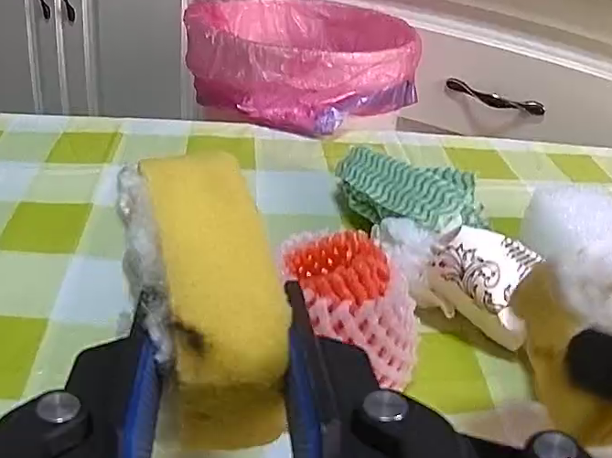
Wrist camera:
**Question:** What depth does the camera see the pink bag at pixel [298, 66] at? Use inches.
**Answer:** 19.1

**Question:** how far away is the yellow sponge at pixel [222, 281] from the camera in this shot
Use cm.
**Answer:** 10.7

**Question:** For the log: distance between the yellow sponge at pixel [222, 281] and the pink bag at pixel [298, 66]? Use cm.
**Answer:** 39.9

